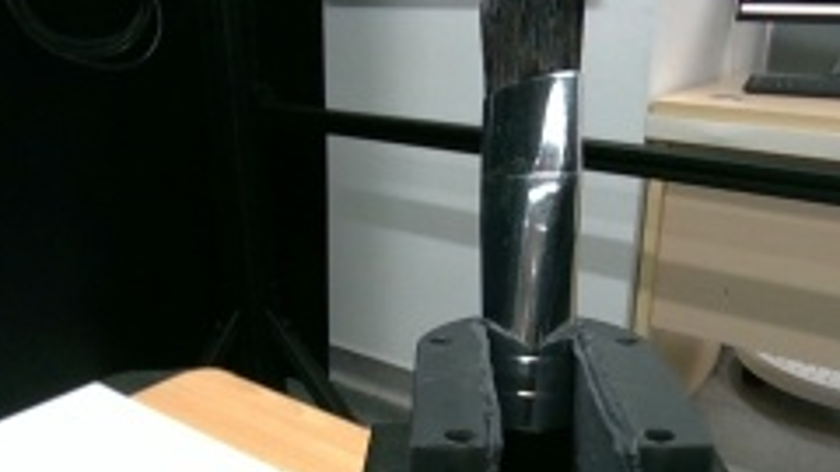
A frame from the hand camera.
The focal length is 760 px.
Let me know the length of the silver ferrule at 530,141. Report lengths in inches.

I'd guess 1.5 inches.

